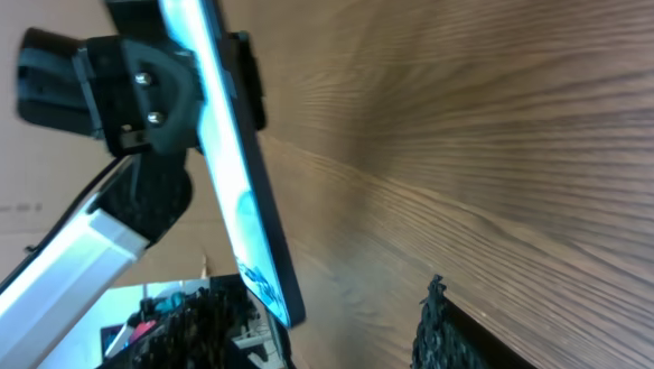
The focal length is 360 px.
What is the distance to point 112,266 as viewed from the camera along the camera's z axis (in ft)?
0.937

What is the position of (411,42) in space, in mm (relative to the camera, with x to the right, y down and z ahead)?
(86, -145, 368)

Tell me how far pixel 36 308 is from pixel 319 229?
0.359m

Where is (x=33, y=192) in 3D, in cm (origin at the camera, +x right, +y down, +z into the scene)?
(-58.1, 1.5, 71.1)

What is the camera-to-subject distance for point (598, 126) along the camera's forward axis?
220mm

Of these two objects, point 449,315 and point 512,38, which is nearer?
point 449,315

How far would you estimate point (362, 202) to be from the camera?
0.457 meters

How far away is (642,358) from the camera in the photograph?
0.674 feet

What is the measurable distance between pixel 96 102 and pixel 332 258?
389 millimetres

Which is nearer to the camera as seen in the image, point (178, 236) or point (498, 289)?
point (498, 289)

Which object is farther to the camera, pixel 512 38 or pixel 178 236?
pixel 178 236

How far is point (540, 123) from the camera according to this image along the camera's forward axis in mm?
252

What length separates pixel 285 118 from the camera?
27.10 inches

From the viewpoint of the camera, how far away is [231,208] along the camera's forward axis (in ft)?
0.512

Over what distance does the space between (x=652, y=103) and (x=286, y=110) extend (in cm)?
55.6

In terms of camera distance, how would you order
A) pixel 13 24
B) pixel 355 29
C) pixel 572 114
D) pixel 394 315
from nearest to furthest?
pixel 572 114 < pixel 394 315 < pixel 355 29 < pixel 13 24

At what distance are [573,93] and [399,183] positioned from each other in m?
0.188

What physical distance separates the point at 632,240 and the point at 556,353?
94mm

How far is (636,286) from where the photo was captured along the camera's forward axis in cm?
20.6

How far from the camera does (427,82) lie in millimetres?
350

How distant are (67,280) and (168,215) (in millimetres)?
87

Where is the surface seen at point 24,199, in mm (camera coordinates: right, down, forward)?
(-594, 28, 707)

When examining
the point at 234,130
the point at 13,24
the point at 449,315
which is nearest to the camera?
the point at 449,315
